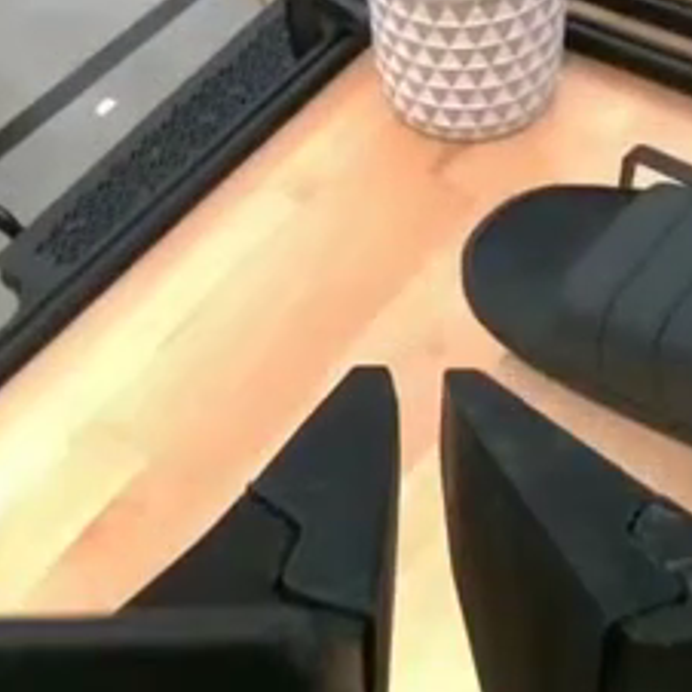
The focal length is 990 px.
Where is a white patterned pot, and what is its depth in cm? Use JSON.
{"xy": [466, 44], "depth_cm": 62.6}
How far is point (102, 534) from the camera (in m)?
0.541
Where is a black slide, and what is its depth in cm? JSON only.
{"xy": [672, 298], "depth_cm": 35.2}
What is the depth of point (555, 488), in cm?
7.6
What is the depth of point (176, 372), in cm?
60.4
